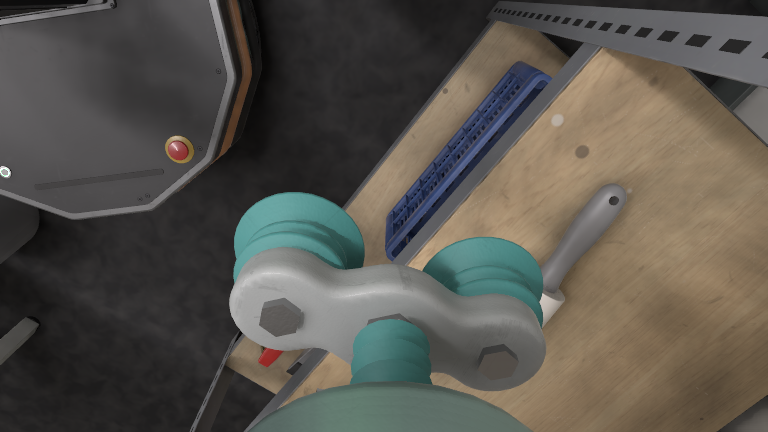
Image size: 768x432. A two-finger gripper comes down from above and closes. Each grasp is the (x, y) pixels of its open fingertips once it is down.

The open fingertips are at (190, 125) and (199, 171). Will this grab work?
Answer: No

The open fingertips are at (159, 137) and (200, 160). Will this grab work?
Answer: Yes

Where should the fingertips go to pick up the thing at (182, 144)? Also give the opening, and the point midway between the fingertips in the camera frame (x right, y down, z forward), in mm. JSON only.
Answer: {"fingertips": [[167, 135], [191, 163]], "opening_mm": 57, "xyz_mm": [-337, -110, 851]}

